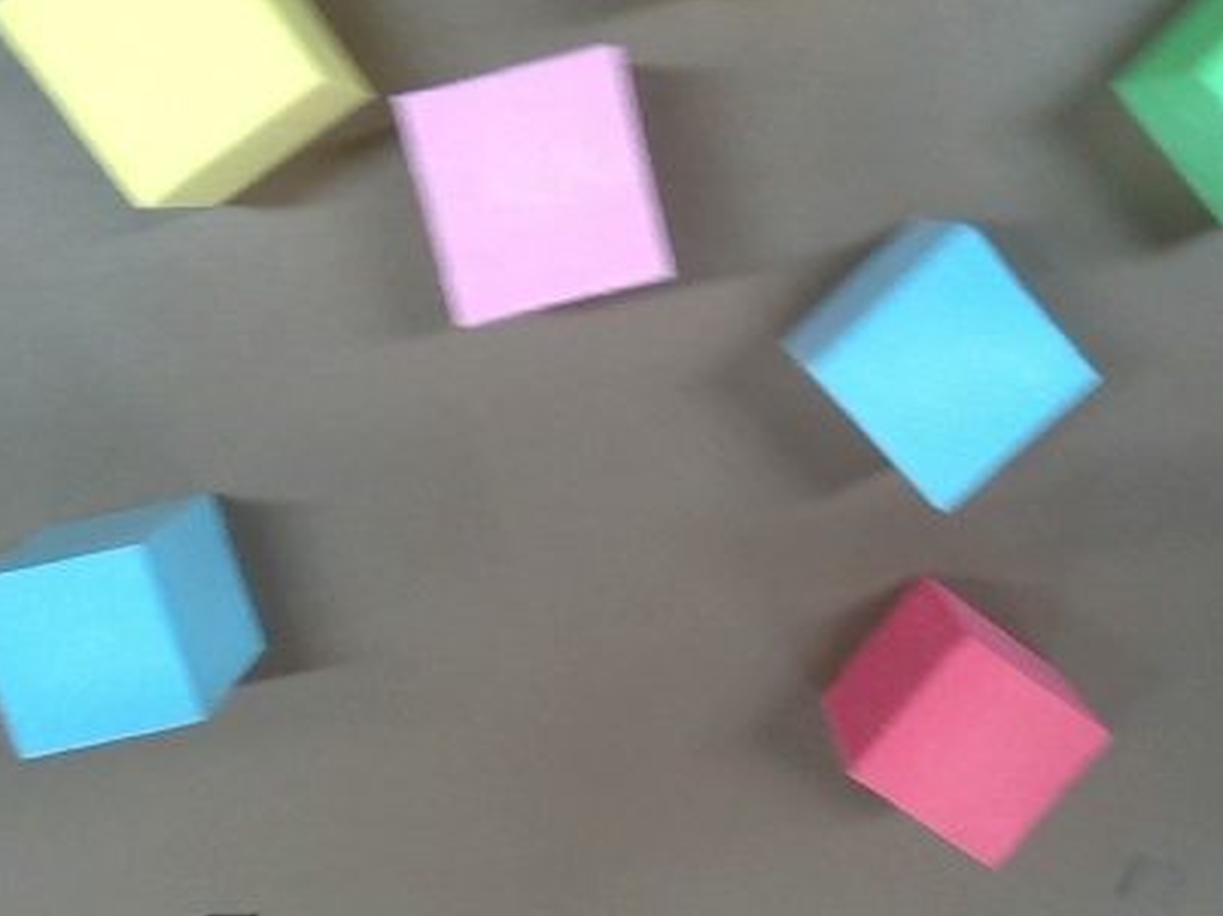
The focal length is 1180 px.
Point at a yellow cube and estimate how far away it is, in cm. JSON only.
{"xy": [165, 28], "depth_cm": 30.2}
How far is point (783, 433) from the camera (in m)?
0.404
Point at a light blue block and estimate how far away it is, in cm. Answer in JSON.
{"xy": [935, 348], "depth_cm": 33.5}
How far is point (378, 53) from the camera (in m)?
0.364
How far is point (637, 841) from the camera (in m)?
0.447
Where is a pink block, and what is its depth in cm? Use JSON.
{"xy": [530, 156], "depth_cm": 31.8}
